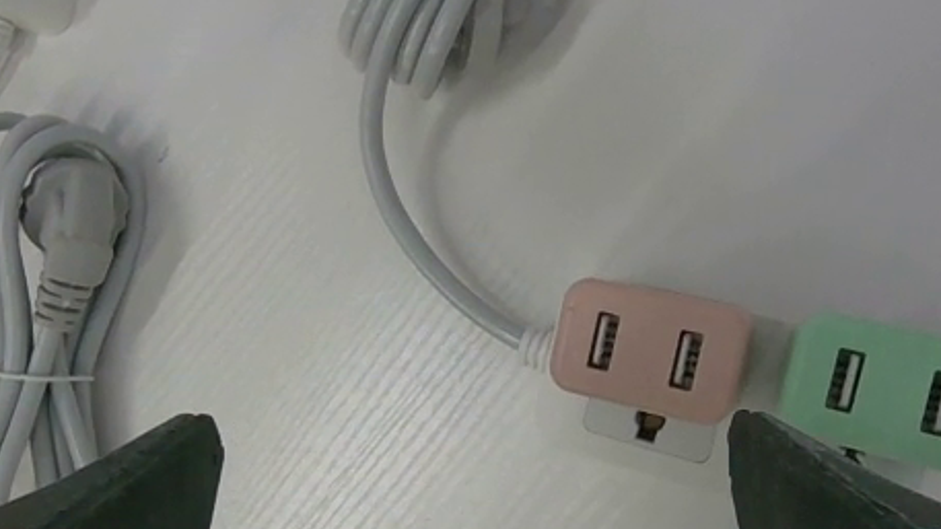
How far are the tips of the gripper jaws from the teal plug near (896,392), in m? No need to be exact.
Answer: About 0.09 meters.
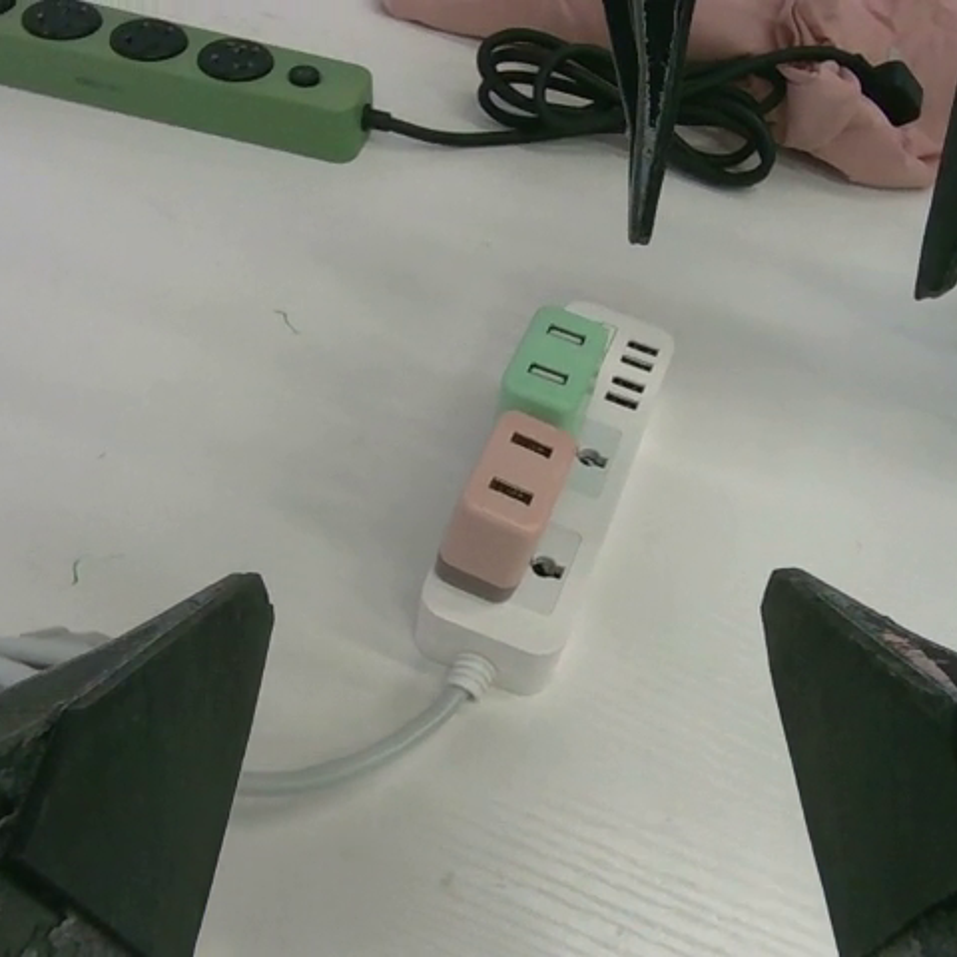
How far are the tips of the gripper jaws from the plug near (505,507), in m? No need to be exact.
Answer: About 0.09 meters.
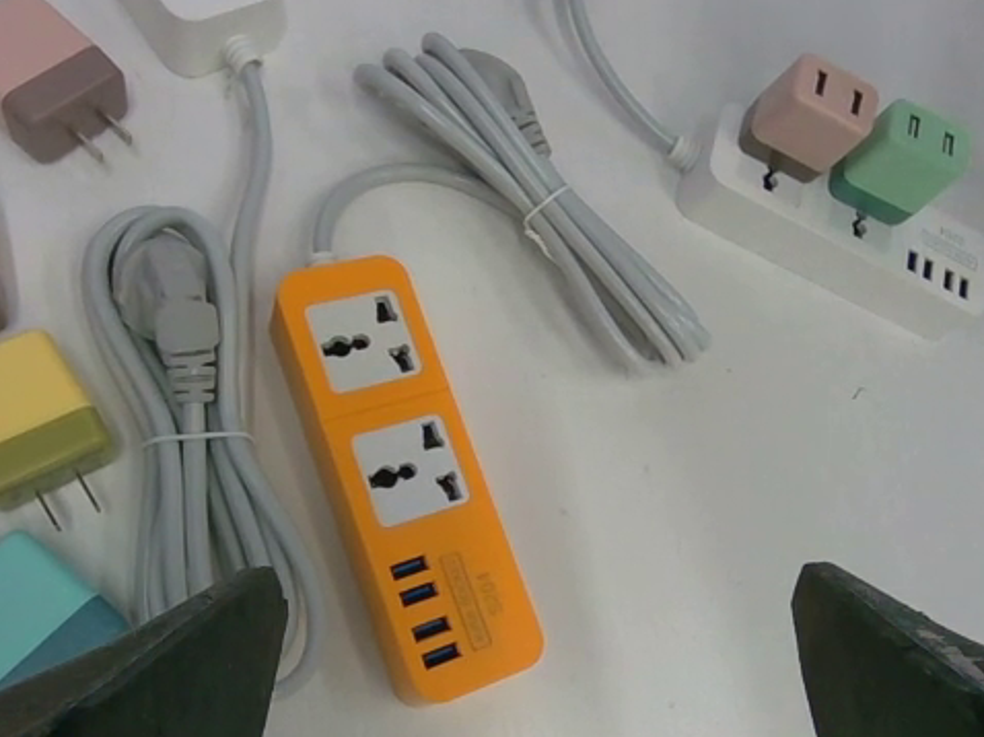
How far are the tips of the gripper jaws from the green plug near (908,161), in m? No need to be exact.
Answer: About 0.32 meters.
